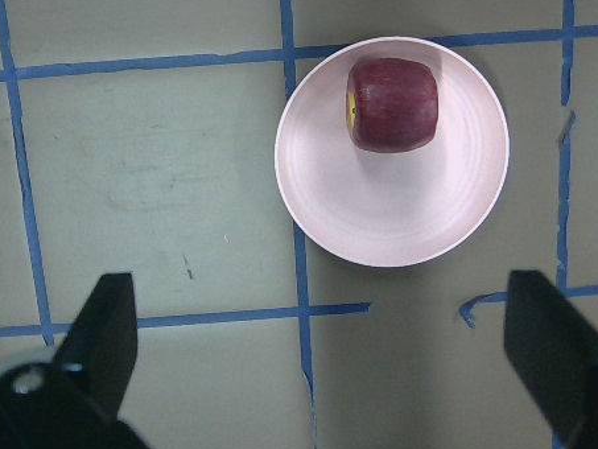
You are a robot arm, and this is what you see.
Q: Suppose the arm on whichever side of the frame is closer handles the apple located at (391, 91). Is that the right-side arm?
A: Yes.
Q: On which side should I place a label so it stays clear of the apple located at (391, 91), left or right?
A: Left.
